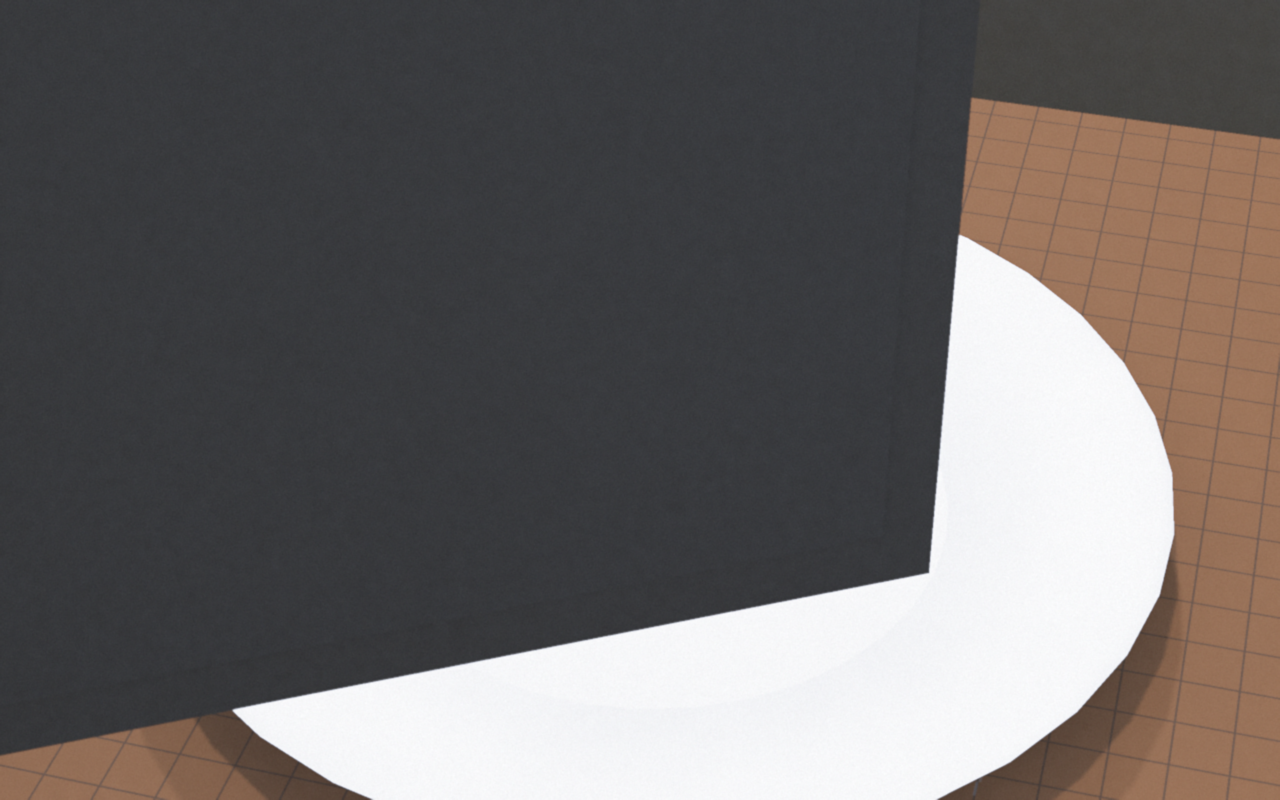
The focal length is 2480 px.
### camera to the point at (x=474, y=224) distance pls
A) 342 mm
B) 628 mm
A) 342 mm

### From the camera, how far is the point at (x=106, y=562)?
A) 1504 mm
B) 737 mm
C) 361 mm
C) 361 mm

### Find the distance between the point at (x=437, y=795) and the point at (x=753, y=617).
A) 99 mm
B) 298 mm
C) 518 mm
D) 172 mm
A) 99 mm

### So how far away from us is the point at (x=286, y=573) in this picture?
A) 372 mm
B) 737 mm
A) 372 mm

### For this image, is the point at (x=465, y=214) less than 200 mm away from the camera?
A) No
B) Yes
A) No

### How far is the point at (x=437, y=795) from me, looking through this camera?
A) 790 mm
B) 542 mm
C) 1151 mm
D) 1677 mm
B) 542 mm

